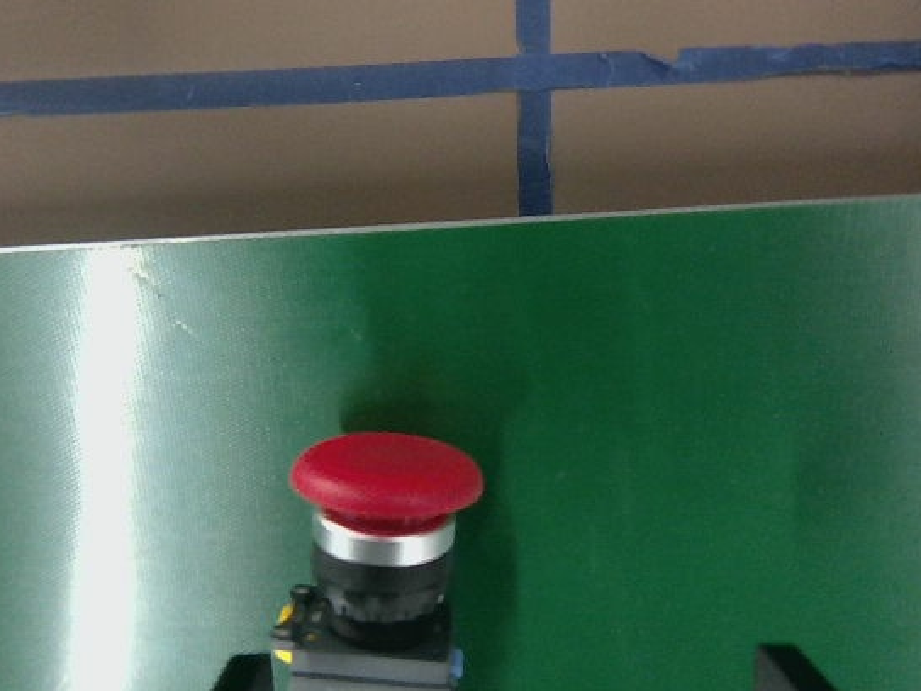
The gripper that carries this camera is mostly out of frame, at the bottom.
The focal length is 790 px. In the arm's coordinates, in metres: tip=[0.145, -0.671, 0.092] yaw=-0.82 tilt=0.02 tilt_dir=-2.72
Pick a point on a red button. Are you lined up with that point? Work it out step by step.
Red button: pixel (384, 483)
Going straight down, the gripper lands at: (500, 612)
Gap right in the picture: about -0.024 m
Gap up in the picture: about 0.039 m
Picture right, in the arm's axes = (cos(yaw), sin(yaw)) = (cos(-0.82), sin(-0.82)) = (0.682, -0.731)
Picture up, in the arm's axes = (-sin(yaw), cos(yaw)) = (0.731, 0.682)
Move = gap right * picture right + gap up * picture up = -0.024 * (0.682, -0.731) + 0.039 * (0.731, 0.682) = (0.012, 0.044) m
New position = tip + move = (0.145, -0.671) + (0.012, 0.044) = (0.157, -0.627) m
Length of the move = sqrt(0.012^2 + 0.044^2) = 0.046 m
Lined up (within 0.02 m)? 0.046 >= 0.02, so no
